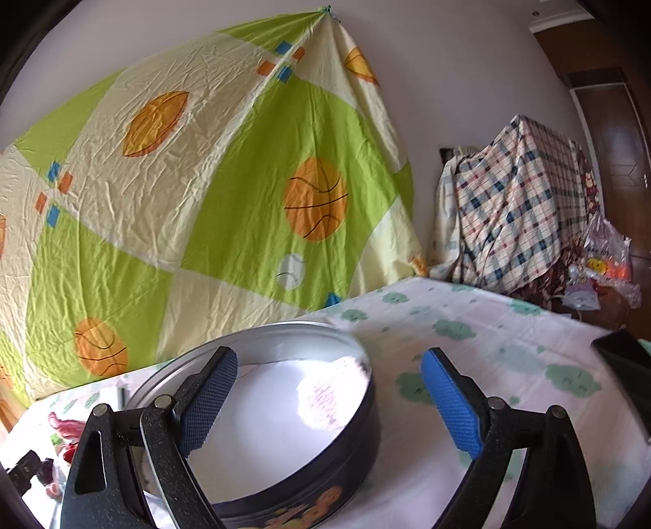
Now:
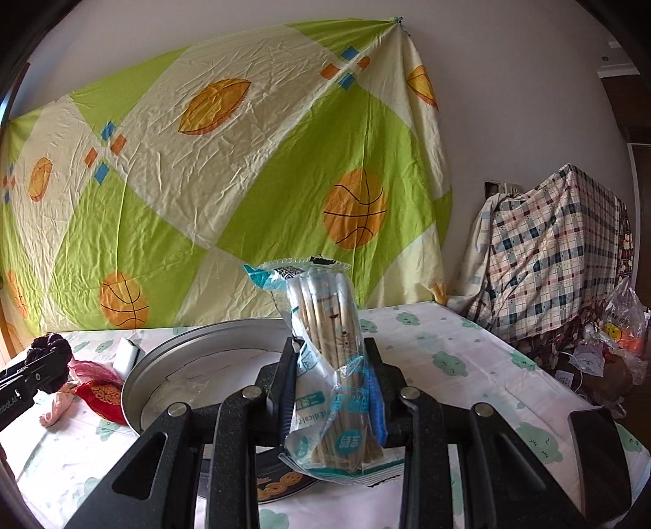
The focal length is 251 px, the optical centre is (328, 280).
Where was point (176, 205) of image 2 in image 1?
[132, 233]
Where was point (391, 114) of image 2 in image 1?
[334, 98]
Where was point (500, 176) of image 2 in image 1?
[452, 141]
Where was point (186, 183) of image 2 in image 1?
[138, 207]
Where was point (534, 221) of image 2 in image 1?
[497, 175]
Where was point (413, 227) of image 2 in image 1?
[378, 205]
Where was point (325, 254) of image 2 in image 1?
[295, 252]
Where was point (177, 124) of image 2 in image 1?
[121, 149]
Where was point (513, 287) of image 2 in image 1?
[491, 243]
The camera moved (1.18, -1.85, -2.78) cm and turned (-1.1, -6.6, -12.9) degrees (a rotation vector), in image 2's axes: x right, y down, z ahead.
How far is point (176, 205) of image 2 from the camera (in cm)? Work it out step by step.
In image 1: (132, 233)
Lens distortion: too large to triangulate
Estimated depth ≈ 40.4 cm
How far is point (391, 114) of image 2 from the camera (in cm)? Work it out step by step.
In image 1: (334, 98)
Lens distortion: too large to triangulate
Estimated depth ≈ 44.5 cm
